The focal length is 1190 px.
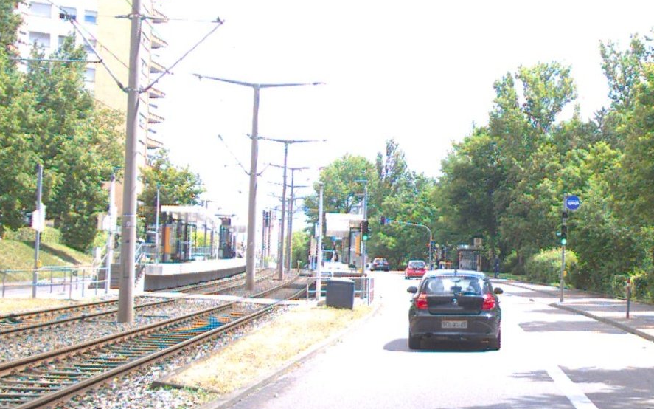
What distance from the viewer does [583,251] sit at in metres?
59.1

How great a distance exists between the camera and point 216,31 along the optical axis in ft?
97.8

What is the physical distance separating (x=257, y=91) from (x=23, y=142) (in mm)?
11147

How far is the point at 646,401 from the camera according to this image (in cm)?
1335

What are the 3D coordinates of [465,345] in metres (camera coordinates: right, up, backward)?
(2.66, -2.60, -22.84)

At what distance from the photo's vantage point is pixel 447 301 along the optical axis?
2079 centimetres

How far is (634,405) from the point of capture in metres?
13.0

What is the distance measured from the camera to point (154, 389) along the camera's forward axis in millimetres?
13603

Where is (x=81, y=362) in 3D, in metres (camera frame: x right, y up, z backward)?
(-3.79, -2.37, -19.13)

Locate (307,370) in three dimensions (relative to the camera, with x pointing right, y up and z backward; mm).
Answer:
(-282, -2304, -17508)

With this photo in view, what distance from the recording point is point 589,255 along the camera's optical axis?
62137 mm

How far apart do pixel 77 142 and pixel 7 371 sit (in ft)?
212

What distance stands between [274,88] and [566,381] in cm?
4514

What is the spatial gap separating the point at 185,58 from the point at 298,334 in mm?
9322

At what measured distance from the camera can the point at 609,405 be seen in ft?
42.6

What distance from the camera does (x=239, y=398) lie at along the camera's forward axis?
1327 cm
